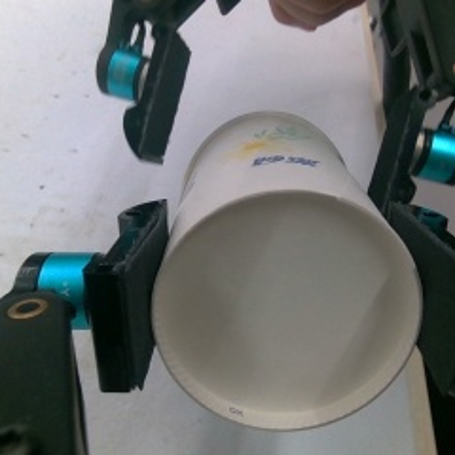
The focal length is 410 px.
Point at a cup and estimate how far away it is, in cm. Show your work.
Pixel: (285, 313)
Edge pixels: (163, 357), (374, 208)
Span in pixels = sqrt((374 - 163)^2 + (357 - 208)^2) = 258 px
Real span ≈ 5.1 cm
Depth = focal length * real span / span in pixels = 410 * 5.1 / 258 = 8.1 cm
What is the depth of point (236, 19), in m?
0.37
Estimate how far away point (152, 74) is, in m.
0.12
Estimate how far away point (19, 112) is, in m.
0.26
